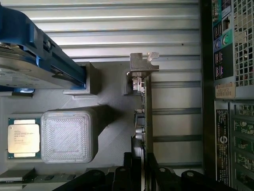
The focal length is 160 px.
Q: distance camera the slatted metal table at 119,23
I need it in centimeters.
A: About 23.4 cm
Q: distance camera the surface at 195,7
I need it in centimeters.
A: About 23.5 cm
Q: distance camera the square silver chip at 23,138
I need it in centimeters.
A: About 20.4 cm
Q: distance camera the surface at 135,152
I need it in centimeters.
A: About 13.4 cm
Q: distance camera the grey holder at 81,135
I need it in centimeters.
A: About 8.0 cm
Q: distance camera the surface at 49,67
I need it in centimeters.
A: About 10.6 cm
